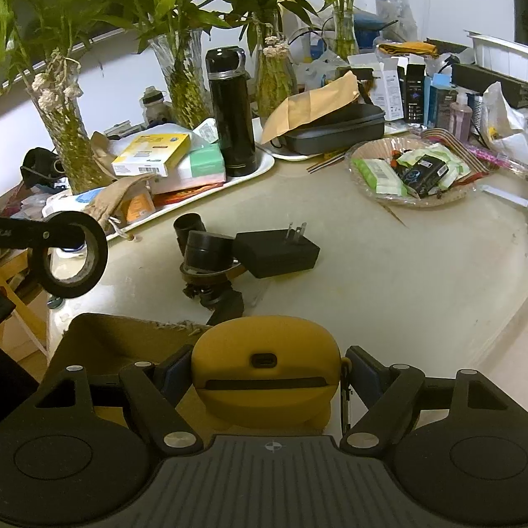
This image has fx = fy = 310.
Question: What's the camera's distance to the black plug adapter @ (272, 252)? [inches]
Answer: roughly 12.9 in

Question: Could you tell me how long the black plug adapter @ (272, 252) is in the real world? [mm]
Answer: roughly 92 mm

